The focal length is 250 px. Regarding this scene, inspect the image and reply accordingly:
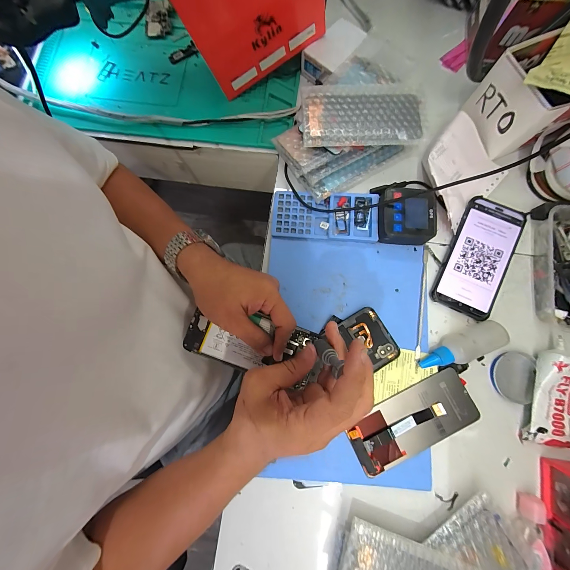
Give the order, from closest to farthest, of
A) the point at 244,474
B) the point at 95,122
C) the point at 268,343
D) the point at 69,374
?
the point at 69,374 → the point at 244,474 → the point at 268,343 → the point at 95,122

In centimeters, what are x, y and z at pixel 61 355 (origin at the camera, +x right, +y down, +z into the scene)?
(-16.3, 5.1, 18.2)

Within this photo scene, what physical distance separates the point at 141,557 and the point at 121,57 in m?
0.707

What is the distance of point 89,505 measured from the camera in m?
0.212

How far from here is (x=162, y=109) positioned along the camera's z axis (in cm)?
41.1

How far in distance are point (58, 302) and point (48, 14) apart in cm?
40.5

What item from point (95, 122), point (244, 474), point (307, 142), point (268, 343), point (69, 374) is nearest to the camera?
point (69, 374)

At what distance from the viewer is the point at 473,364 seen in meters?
0.335

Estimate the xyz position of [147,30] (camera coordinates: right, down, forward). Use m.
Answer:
(-0.242, -0.446, 0.439)

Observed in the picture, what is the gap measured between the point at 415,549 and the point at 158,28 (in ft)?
2.739

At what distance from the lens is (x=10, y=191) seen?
16.3 cm

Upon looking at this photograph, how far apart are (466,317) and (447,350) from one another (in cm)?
6.6

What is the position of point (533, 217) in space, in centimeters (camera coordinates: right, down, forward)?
(35.9, -9.8, 36.2)

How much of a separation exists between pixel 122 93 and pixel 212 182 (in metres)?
0.192

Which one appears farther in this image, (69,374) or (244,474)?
(244,474)

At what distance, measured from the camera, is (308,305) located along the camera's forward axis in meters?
0.342

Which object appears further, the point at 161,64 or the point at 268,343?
the point at 161,64

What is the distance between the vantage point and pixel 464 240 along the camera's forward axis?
0.349m

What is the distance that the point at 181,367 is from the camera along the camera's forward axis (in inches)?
11.57

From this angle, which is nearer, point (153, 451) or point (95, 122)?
point (153, 451)

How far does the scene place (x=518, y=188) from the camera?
0.372m

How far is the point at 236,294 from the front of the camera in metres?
0.260

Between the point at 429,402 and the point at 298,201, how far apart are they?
0.321m
